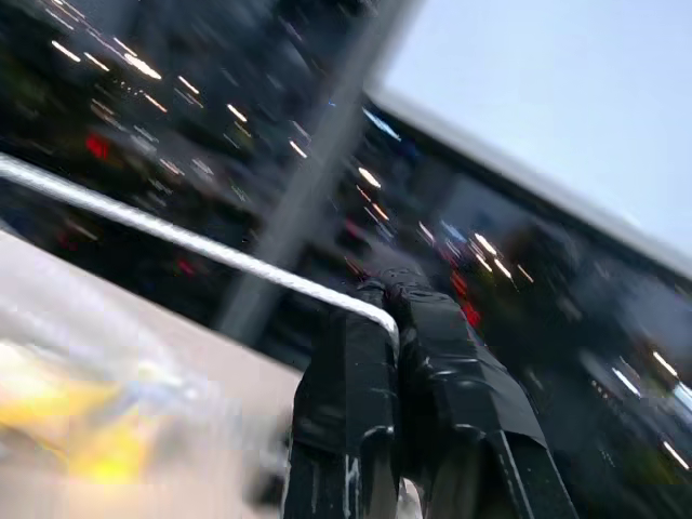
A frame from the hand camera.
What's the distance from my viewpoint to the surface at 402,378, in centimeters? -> 6.8
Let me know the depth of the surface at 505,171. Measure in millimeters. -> 749
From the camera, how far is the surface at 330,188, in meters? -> 0.862
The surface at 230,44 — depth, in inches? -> 34.3
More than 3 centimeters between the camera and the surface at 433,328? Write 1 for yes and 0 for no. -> 1
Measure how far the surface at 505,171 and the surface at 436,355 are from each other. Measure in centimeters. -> 75.8
